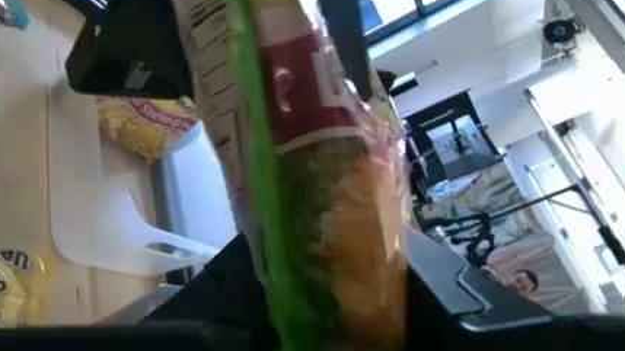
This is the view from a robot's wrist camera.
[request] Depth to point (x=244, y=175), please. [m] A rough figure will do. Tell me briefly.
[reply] The z-distance from the camera to point (x=244, y=175) is 0.08 meters.
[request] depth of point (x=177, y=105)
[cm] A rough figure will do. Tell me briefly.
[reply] Point (x=177, y=105) sits 43 centimeters from the camera.
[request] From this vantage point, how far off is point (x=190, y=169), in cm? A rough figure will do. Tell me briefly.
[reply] The camera is separated from point (x=190, y=169) by 52 centimeters.
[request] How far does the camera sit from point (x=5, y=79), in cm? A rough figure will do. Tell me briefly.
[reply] Looking through the camera, point (x=5, y=79) is about 36 centimeters away.
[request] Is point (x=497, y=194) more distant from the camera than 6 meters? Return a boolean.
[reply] false
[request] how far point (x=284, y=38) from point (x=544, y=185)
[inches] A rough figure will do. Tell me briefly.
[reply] The direct distance between point (x=284, y=38) and point (x=544, y=185) works out to 194 inches.
